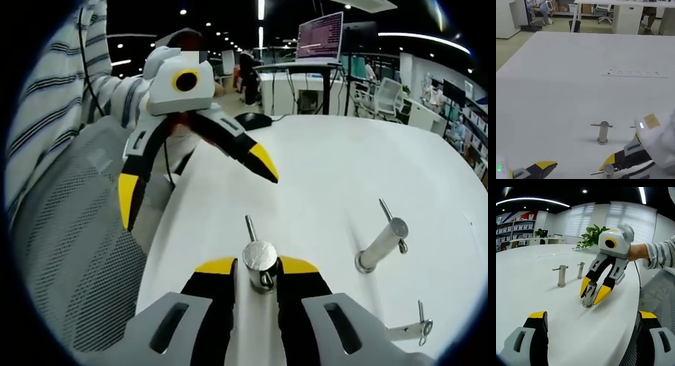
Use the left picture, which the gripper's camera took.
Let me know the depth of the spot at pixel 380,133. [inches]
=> That's 13.1 in.
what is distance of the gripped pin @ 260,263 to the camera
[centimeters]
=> It's 8.4 cm away.
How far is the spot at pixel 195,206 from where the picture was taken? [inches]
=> Around 8.2 in.
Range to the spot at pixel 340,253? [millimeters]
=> I'd estimate 136 mm.
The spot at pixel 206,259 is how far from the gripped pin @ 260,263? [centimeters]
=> About 8.9 cm, straight-line.
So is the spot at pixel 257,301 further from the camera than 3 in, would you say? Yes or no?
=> yes
